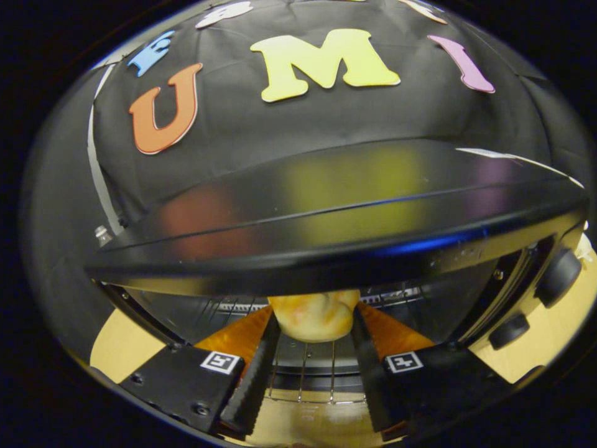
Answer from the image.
Which sits in front relative to the camera, the point at x=386, y=324 or the point at x=211, y=134?
Answer: the point at x=386, y=324
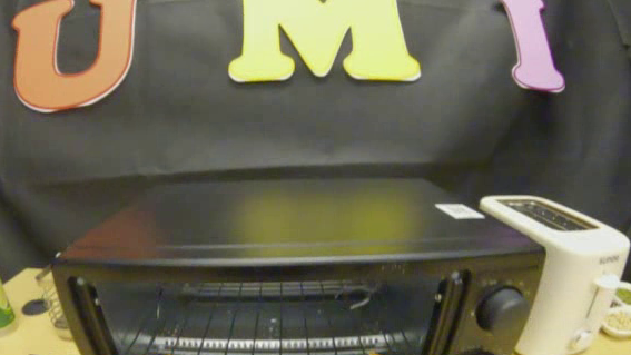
Which sits in front relative to the camera, the white pop-up toaster seen at x=569, y=276 or the black toaster oven seen at x=285, y=265?
Answer: the black toaster oven
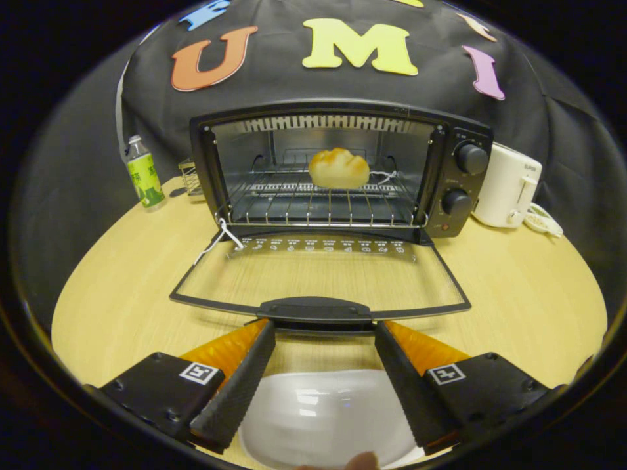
Which sits in front relative to the camera, the golden bread roll seen at x=339, y=168 or the point at x=162, y=196?
Answer: the golden bread roll seen at x=339, y=168
